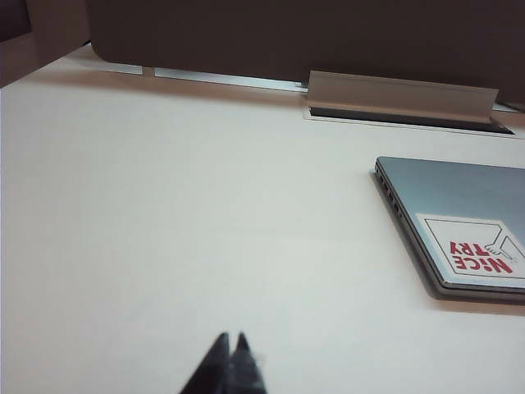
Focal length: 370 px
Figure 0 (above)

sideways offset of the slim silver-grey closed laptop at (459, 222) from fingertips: Right 20cm.
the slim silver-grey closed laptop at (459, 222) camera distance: 37cm.
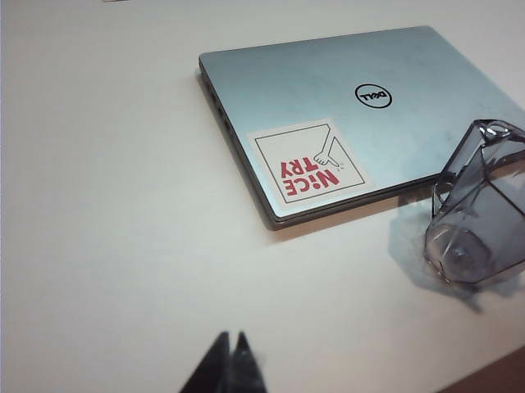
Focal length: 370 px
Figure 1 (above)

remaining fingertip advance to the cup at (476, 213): 15cm.
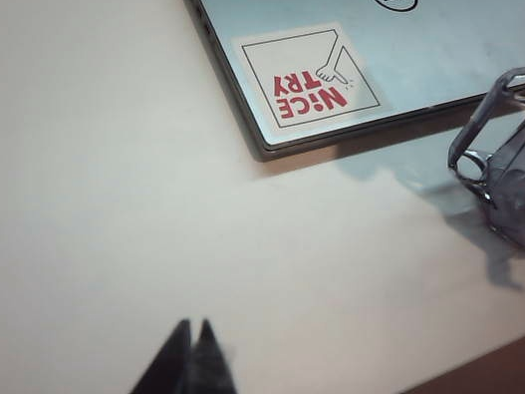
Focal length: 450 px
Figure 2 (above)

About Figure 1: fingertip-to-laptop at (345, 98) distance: 34cm.
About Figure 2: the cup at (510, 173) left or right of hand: Right.
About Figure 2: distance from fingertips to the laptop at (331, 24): 31cm.
